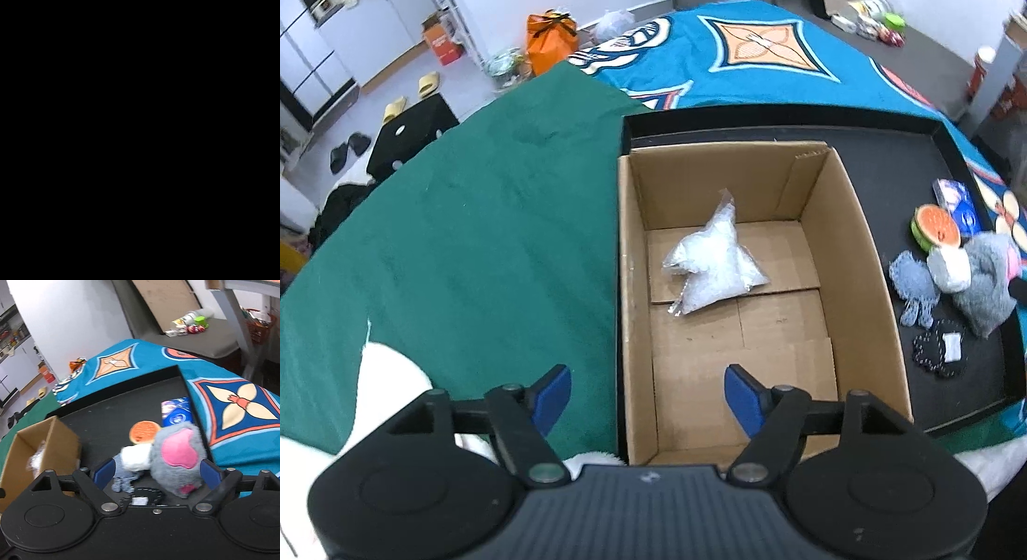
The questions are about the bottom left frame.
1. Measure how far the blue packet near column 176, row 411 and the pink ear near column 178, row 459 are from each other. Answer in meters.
0.117 metres.
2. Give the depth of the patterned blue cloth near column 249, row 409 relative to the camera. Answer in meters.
0.250 metres.
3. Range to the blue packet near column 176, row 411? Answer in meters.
0.277 metres.
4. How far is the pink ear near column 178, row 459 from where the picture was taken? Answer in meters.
0.179 metres.
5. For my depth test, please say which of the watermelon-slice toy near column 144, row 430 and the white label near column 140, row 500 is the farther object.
The watermelon-slice toy.
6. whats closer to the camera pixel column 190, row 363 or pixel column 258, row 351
Pixel column 190, row 363.
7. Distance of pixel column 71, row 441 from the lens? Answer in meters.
0.291 metres.
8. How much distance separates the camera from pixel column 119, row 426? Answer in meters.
0.337 metres.
